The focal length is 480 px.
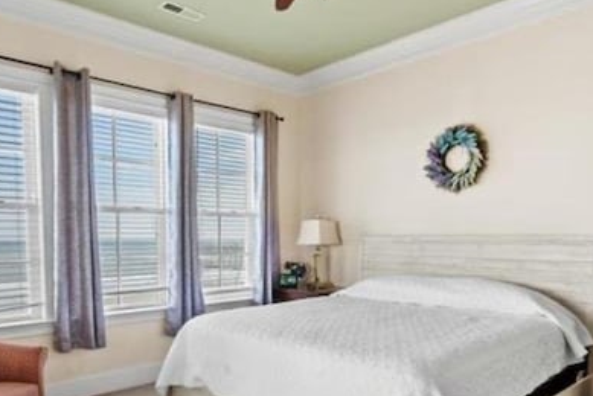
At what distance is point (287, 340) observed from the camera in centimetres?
236

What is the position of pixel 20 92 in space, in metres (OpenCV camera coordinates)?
(-1.92, -0.73, 3.26)

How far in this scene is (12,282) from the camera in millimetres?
3195

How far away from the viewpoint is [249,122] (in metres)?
4.63

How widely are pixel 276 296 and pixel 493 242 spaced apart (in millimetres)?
2018

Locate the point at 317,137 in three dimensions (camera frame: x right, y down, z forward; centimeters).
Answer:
(21, -62, 505)

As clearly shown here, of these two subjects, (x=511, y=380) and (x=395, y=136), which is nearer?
(x=511, y=380)

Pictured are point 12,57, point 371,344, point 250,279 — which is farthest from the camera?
point 250,279

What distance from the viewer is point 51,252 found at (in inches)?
131

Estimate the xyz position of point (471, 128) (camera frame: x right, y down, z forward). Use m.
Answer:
(1.33, -0.52, 3.77)

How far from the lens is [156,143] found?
4.00 metres

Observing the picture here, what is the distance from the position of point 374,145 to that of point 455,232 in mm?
1120

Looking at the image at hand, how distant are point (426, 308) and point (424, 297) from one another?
0.19 metres

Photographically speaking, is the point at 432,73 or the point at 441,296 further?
the point at 432,73

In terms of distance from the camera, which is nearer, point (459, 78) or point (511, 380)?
point (511, 380)

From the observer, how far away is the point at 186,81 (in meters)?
4.17

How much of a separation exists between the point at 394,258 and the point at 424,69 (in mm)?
1612

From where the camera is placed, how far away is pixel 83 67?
11.6 ft

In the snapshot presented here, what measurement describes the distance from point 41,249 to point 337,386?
2.42 metres

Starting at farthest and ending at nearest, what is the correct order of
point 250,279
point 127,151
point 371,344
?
point 250,279 → point 127,151 → point 371,344

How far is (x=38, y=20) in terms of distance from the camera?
10.9 feet

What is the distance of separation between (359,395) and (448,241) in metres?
2.15

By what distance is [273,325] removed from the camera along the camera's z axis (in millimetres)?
2650
